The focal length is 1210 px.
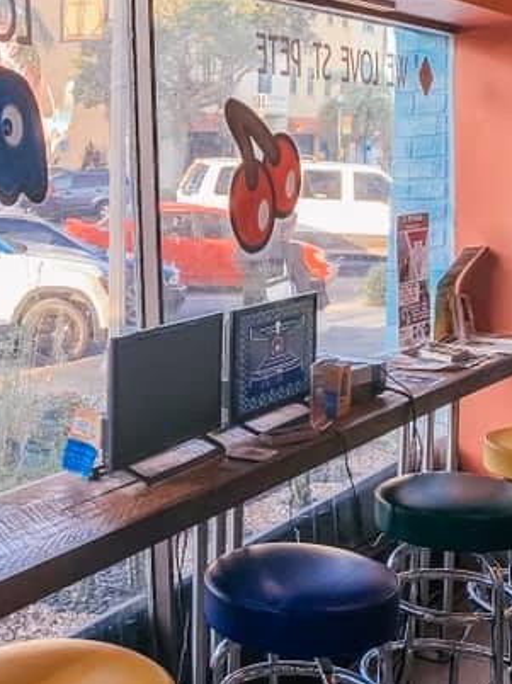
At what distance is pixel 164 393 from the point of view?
2343mm

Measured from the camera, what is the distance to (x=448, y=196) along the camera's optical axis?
418 centimetres

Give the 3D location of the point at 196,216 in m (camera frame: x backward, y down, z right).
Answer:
(-2.73, -0.28, -0.14)

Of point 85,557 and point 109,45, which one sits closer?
point 85,557

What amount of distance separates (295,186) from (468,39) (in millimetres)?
1284

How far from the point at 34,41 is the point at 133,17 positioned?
0.34 metres

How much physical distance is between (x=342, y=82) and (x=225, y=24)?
2.09 ft

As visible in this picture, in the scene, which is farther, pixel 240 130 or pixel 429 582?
pixel 429 582

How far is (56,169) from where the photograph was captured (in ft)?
7.46

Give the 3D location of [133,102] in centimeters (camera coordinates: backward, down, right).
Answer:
(-249, -50, -26)

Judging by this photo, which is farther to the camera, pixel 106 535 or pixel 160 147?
pixel 160 147

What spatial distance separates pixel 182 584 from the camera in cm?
282

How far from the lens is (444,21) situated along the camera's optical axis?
385cm

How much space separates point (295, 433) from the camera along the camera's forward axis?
2563 mm

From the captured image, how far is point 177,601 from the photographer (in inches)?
108

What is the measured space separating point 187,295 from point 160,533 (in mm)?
767

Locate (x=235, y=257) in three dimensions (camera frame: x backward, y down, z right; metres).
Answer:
(-2.86, -0.20, -0.05)

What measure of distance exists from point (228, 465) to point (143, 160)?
67cm

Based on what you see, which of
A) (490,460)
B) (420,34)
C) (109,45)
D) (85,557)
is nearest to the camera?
(85,557)

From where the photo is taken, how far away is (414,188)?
398cm

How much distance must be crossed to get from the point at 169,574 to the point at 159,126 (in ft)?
3.23

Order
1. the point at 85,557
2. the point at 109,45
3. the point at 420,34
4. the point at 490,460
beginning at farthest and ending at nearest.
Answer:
the point at 420,34, the point at 490,460, the point at 109,45, the point at 85,557

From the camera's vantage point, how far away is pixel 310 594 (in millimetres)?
2085
